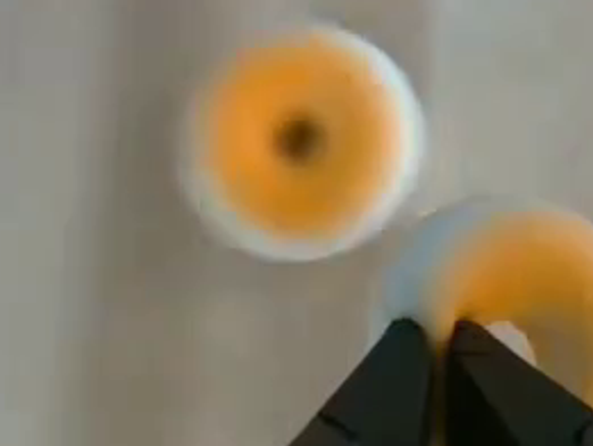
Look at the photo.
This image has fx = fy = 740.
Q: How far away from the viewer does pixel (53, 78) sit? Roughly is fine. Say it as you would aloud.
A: One hundred seventy-four millimetres.
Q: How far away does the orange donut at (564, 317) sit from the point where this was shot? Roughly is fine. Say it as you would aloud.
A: One hundred fourteen millimetres.
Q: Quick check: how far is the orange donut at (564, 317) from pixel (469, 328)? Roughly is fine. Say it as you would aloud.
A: Twenty-two millimetres.
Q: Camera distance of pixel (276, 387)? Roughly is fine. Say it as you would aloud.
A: One hundred fifty-seven millimetres.
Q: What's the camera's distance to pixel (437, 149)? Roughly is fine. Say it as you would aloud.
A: One hundred fifty-nine millimetres.
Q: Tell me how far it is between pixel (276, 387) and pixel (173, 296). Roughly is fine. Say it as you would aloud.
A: Thirty millimetres.
